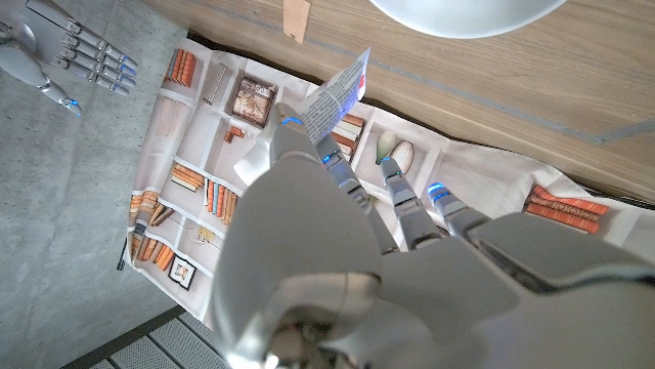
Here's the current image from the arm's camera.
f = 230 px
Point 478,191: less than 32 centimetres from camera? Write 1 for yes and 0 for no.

0

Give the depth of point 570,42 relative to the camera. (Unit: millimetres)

206 millimetres

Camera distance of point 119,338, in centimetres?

131.1 centimetres

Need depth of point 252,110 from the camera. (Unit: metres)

0.748 metres

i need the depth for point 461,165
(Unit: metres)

0.563 metres

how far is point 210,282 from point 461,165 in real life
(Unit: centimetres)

86.9 centimetres

